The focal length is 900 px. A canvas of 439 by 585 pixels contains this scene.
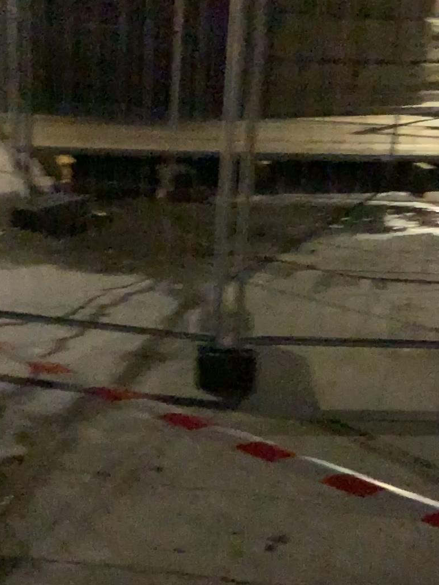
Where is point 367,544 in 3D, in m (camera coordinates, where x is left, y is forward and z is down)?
(-0.41, 2.51, 0.71)

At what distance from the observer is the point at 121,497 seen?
2.68 m

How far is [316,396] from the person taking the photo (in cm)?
352

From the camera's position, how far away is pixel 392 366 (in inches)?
148

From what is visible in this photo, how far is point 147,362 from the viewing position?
3.70 meters

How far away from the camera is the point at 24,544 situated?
7.92ft

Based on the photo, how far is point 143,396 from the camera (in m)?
3.39

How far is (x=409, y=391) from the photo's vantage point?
140 inches

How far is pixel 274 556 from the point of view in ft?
7.94

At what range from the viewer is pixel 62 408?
128 inches
